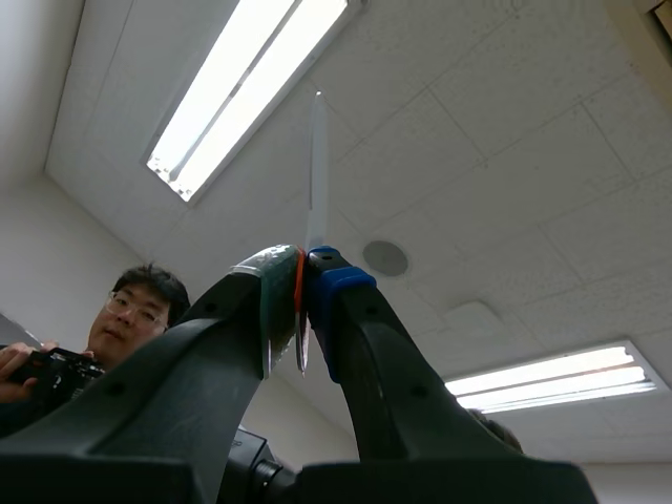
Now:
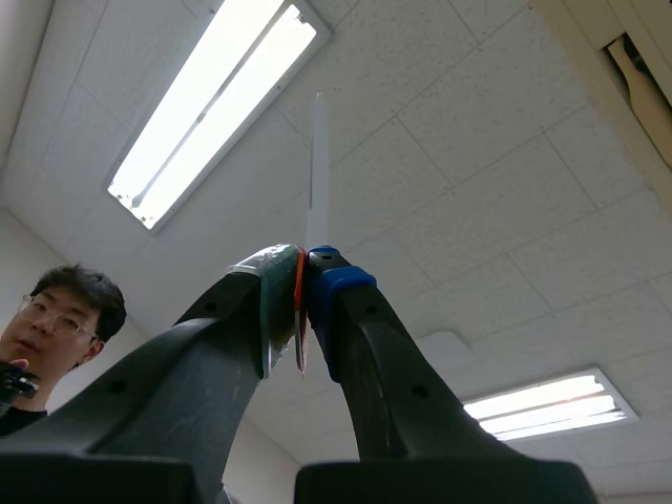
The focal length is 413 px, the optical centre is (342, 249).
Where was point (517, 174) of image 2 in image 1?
[551, 146]
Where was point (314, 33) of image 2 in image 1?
[345, 3]
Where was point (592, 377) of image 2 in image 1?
[622, 348]
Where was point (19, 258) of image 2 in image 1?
[68, 230]
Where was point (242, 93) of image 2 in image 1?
[273, 68]
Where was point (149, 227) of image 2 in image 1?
[186, 200]
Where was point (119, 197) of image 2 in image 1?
[157, 171]
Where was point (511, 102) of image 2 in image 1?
[548, 71]
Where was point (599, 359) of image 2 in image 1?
[630, 331]
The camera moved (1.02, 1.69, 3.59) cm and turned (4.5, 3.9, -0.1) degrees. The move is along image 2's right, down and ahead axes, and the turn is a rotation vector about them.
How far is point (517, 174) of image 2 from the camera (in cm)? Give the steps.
Same point in image 1: (551, 146)
Lens distortion: small
Corrected for the turn = (551, 146) rotated by (-4.5, -3.9, 0.1) degrees = (514, 183)
Shift in y = 183 - 174 = 9 px, too small to triangulate
Depth by eye ~ 123.1 cm
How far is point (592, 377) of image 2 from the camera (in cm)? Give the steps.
Same point in image 1: (622, 348)
Lens distortion: small
Corrected for the turn = (622, 348) rotated by (-4.5, -3.9, 0.1) degrees = (588, 378)
Shift in x = 588 - 592 = -4 px, too small to triangulate
Depth by eye ~ 160.9 cm
